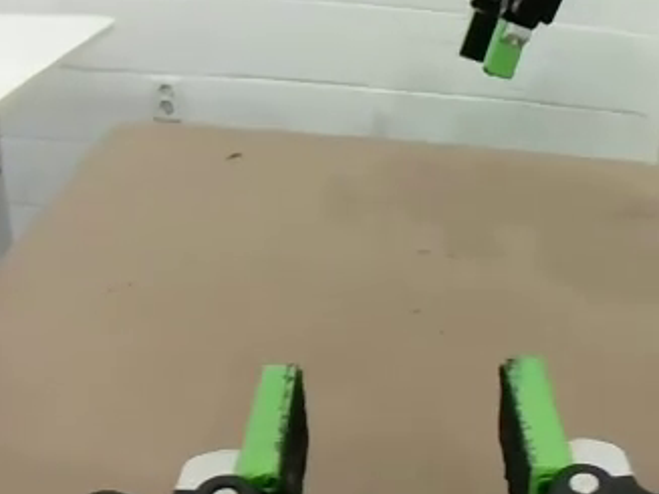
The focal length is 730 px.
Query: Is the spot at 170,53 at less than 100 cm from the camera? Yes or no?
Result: no
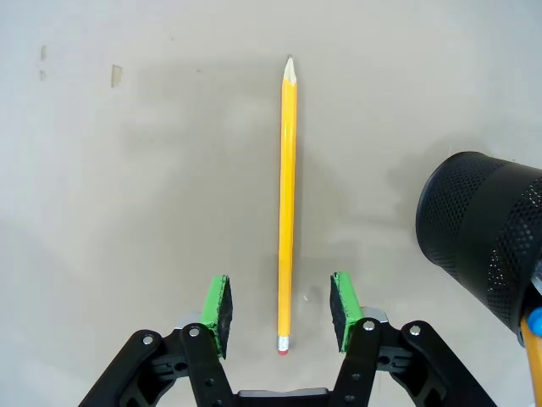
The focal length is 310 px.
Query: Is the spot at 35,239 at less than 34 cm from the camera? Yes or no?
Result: yes
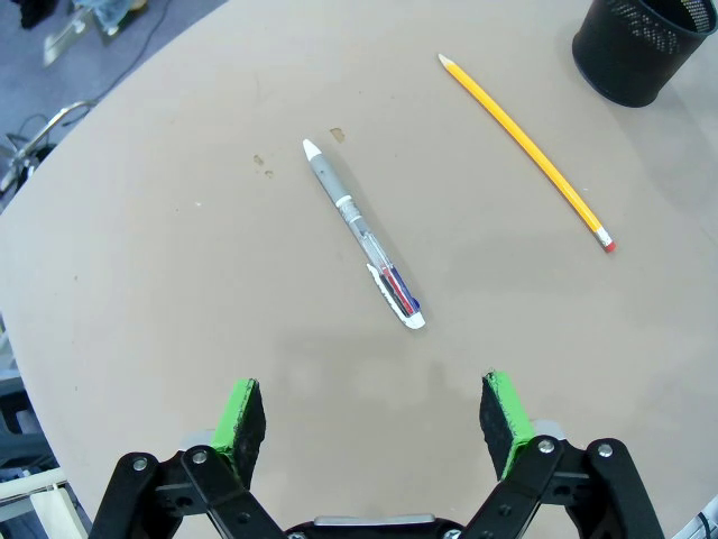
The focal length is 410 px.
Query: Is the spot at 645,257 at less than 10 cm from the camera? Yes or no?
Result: no
